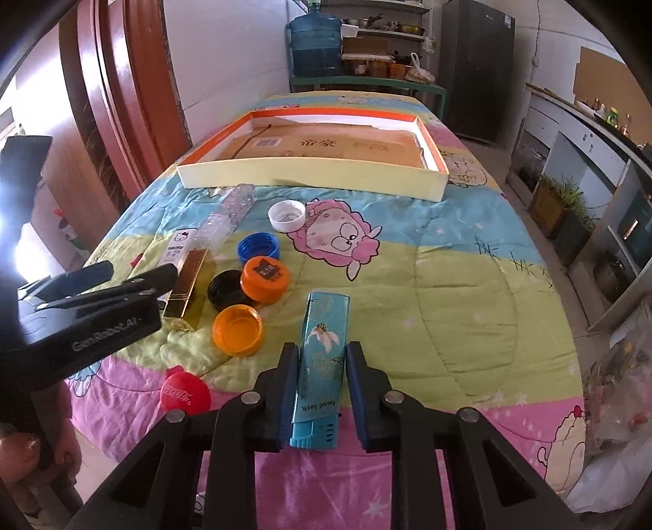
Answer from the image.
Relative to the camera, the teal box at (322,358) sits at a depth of 11.2 cm.
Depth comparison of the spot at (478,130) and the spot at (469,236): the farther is the spot at (478,130).
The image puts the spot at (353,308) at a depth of 15.3 cm.
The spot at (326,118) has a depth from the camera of 36.2 cm.
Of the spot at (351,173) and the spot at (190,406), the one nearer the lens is the spot at (190,406).
